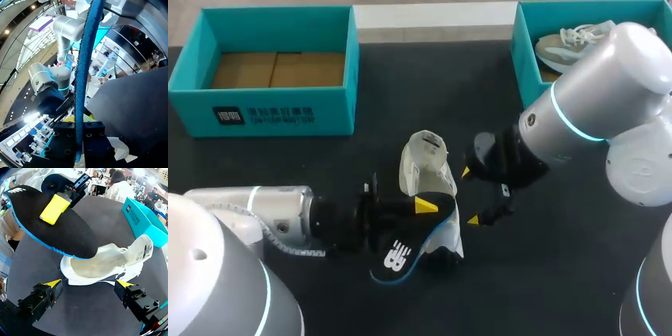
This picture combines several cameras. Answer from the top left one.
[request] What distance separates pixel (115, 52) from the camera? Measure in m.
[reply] Approximately 2.211 m
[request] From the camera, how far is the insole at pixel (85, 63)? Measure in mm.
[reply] Approximately 47 mm
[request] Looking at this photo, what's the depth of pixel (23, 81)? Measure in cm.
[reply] Approximately 432.8 cm
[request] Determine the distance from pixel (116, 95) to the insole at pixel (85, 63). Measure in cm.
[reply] Approximately 44.9 cm
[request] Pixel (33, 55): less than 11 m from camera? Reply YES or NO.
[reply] YES
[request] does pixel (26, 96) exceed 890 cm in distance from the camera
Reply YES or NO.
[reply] NO
